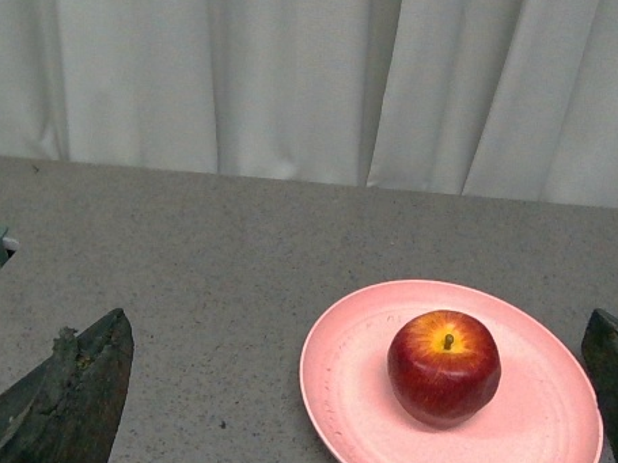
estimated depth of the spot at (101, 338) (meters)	0.087
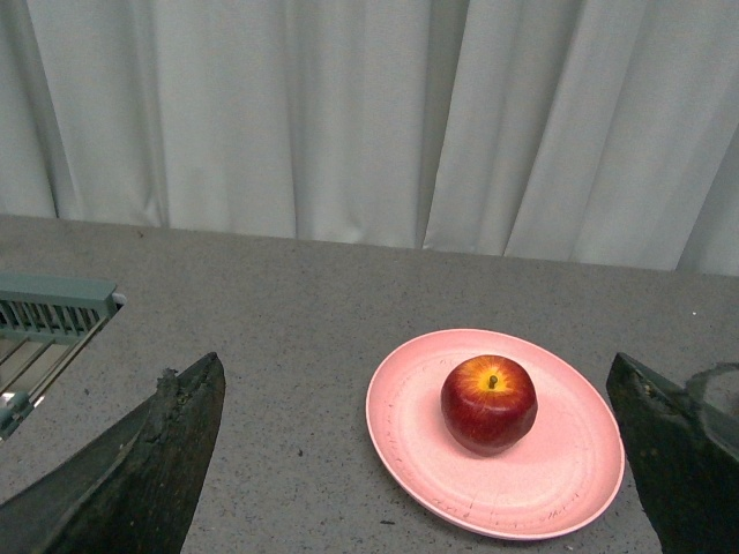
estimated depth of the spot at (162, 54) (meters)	0.603
